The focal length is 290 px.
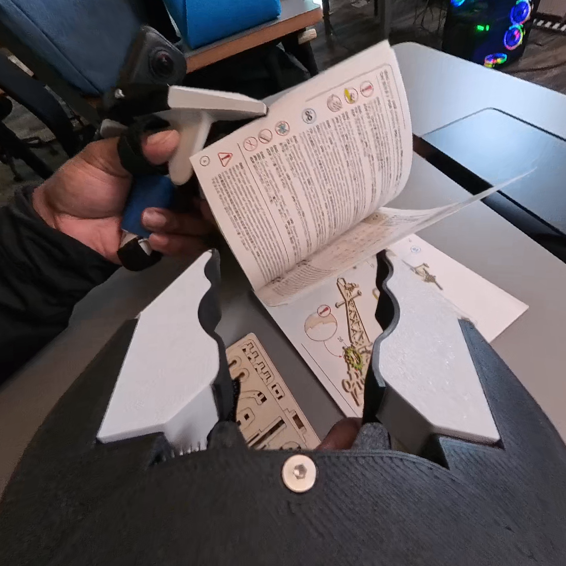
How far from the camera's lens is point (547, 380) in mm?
159

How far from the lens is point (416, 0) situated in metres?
1.88

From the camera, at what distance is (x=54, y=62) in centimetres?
69.8

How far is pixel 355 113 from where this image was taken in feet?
0.56

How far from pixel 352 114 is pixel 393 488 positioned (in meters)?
0.19

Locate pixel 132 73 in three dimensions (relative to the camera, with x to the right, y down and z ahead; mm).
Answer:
(-124, -177, 245)

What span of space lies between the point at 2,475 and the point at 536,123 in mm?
561

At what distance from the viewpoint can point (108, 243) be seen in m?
0.24

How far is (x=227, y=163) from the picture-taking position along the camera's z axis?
0.558ft

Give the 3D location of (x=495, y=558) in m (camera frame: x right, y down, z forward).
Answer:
(0.031, 0.040, 0.041)

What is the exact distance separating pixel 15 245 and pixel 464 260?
342 millimetres

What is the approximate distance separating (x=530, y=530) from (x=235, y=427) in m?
0.06

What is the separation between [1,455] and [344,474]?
0.30 meters

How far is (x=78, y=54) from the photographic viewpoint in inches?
28.39

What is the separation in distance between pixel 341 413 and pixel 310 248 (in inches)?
4.27

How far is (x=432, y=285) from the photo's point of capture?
212 mm

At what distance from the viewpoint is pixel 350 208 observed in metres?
0.19

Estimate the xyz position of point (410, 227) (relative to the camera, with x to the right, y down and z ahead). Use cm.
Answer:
(9.4, -4.1, 20.2)
